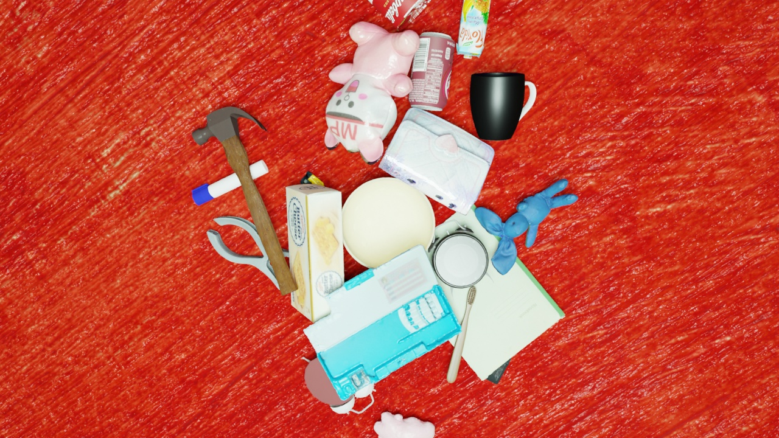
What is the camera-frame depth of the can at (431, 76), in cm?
89.2
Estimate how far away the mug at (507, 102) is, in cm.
89.3
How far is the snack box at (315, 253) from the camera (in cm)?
90.0
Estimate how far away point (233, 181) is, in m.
0.935
